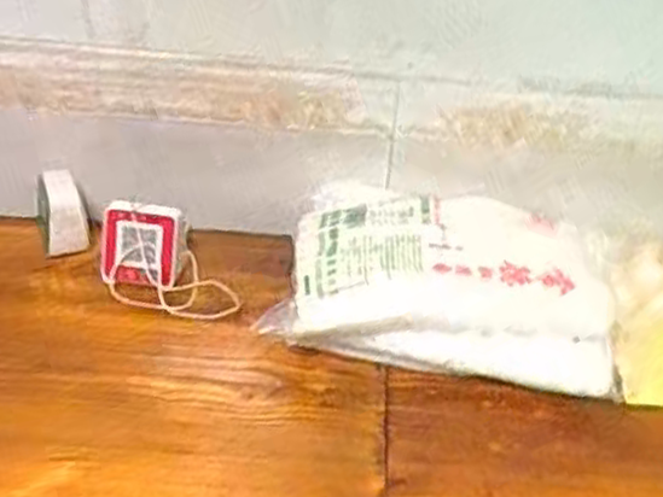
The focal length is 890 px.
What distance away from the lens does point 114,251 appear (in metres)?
0.993

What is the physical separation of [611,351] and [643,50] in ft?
1.094

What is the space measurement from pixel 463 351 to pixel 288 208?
1.085 ft

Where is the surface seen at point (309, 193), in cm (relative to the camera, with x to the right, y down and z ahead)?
(-2.5, -6.4, 104.5)

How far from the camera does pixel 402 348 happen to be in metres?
0.917

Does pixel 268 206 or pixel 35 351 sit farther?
pixel 268 206

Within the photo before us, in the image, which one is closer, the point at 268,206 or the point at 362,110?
the point at 362,110

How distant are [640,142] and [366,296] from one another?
0.387 meters

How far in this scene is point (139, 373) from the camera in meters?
0.915

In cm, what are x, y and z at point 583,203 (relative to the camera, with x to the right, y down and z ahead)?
(30.1, -5.4, 106.1)

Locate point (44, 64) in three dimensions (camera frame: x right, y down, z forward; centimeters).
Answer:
(-29.7, -19.0, 92.5)

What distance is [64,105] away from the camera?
3.179 feet

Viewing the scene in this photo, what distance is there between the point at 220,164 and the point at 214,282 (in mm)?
135

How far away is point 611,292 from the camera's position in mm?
990

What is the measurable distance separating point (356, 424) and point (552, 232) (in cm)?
30.8

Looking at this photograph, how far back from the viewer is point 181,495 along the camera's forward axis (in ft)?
2.643

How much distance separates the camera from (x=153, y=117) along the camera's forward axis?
0.995m

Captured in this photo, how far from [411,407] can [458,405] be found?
0.049 metres

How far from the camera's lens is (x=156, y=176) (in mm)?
1015

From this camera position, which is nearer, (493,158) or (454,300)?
(454,300)

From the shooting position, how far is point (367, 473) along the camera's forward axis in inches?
33.19

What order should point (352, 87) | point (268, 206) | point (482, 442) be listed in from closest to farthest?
point (482, 442) < point (352, 87) < point (268, 206)

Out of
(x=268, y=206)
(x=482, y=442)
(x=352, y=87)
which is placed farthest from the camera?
(x=268, y=206)
